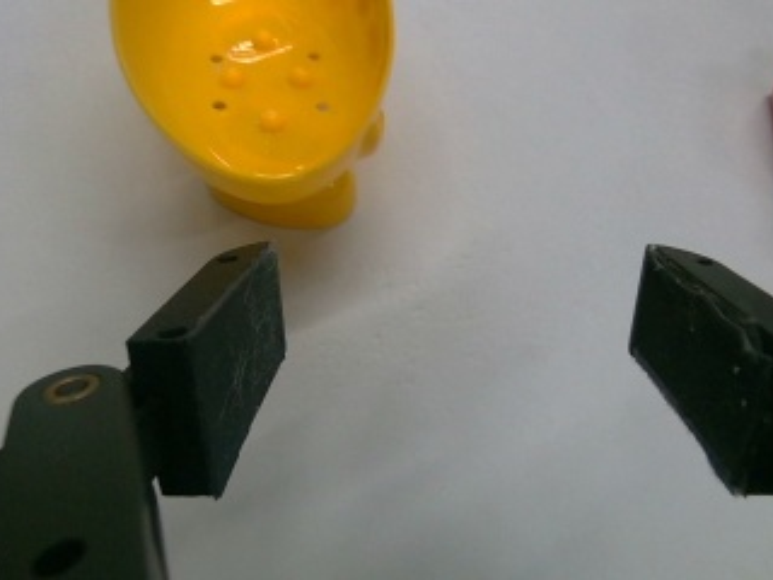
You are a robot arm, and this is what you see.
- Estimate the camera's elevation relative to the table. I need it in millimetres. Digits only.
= 153
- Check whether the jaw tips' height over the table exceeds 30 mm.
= yes
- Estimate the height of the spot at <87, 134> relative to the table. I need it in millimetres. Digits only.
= 0
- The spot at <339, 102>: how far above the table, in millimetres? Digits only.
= 28
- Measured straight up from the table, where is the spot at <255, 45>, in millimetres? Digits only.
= 26
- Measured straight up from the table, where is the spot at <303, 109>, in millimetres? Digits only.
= 25
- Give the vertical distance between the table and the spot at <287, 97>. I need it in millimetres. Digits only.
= 25
